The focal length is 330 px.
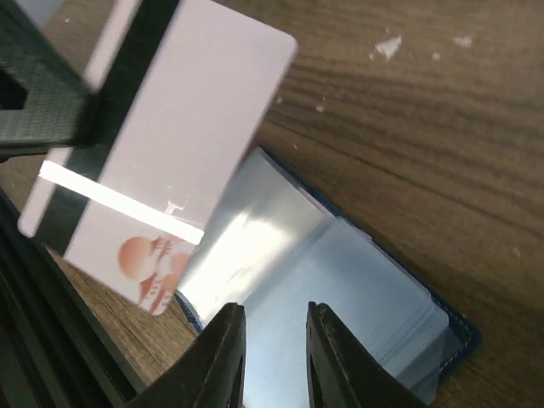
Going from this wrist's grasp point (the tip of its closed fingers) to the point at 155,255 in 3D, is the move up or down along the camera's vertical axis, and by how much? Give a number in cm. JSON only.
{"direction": "up", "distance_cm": 2.0}

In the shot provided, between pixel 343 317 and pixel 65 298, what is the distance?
21.5 cm

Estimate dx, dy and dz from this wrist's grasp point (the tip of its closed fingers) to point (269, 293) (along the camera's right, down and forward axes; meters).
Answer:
(-0.002, 0.011, 0.074)

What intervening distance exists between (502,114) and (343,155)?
0.08 meters

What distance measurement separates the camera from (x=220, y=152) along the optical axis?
3.58 inches

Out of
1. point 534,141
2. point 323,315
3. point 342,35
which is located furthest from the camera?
point 342,35

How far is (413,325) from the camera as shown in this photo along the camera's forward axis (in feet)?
0.46

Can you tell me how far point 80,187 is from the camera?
0.10 meters

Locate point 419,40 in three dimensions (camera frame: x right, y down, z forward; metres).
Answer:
(0.093, -0.102, 0.205)

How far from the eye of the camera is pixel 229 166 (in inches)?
3.57

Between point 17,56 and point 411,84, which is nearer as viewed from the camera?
point 17,56

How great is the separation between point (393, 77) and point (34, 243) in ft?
1.04

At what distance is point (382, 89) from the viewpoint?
0.664 ft

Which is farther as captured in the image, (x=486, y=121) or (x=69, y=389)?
(x=69, y=389)

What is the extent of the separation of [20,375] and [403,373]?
0.840ft

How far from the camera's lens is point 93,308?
0.23 m

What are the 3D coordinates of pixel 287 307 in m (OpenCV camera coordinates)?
(0.008, 0.050, 0.162)

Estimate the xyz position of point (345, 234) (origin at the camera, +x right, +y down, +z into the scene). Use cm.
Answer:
(3.8, 1.5, 16.7)

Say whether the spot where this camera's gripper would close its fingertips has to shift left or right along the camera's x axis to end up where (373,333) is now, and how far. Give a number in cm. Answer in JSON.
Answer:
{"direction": "right", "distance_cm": 4.3}

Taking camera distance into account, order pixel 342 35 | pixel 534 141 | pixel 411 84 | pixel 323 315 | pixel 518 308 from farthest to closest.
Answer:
1. pixel 342 35
2. pixel 411 84
3. pixel 534 141
4. pixel 518 308
5. pixel 323 315

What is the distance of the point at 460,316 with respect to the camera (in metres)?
0.14

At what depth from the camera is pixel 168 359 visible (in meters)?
0.19

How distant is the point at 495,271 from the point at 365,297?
57mm

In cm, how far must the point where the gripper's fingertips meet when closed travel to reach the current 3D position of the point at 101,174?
6.6

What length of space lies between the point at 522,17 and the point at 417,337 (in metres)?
0.18

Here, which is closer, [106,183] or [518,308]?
[106,183]

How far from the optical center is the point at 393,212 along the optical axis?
0.17m
